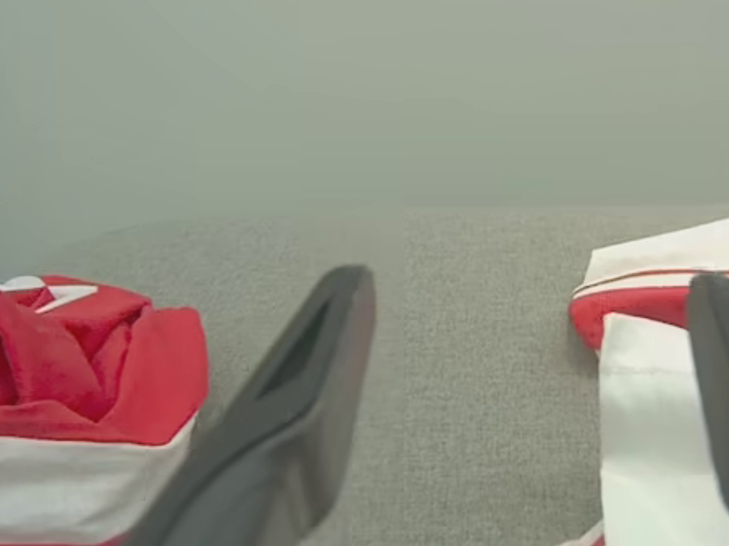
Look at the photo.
the point at (306, 28) depth estimate (cm) = 82.1
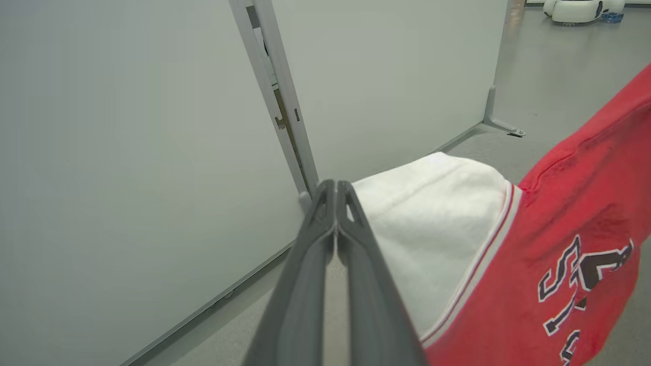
the point at (82, 116) depth estimate (cm) = 42.4
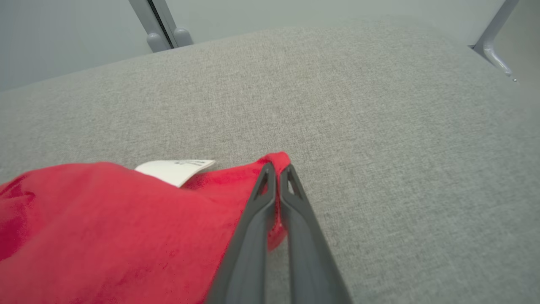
the point at (425, 61) depth estimate (cm) = 18.8
